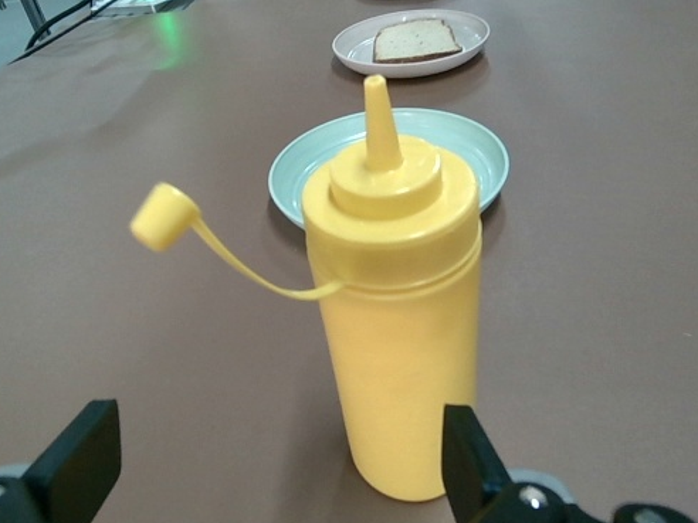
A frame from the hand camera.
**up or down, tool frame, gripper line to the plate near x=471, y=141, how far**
Up: 3.5in.

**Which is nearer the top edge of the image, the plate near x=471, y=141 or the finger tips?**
The plate near x=471, y=141.

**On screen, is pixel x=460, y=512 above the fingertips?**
No.

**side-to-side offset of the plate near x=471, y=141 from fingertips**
Right: 5.7in.

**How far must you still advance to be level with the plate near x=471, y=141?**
13.1in.

